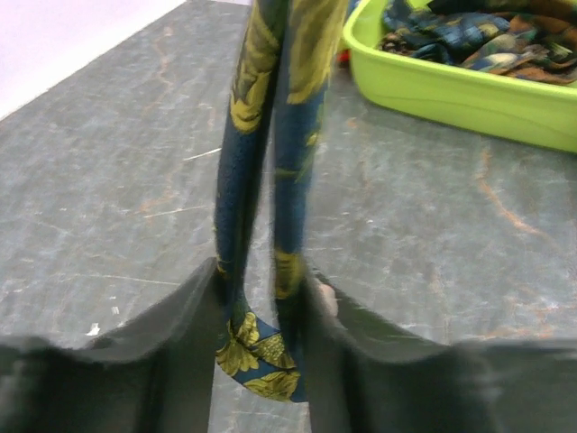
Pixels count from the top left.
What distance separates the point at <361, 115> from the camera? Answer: 483 millimeters
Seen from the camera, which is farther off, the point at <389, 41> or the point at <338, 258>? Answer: The point at <389, 41>
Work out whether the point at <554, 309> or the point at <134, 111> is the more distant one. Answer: The point at <134, 111>
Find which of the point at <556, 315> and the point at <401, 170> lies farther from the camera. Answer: The point at <401, 170>
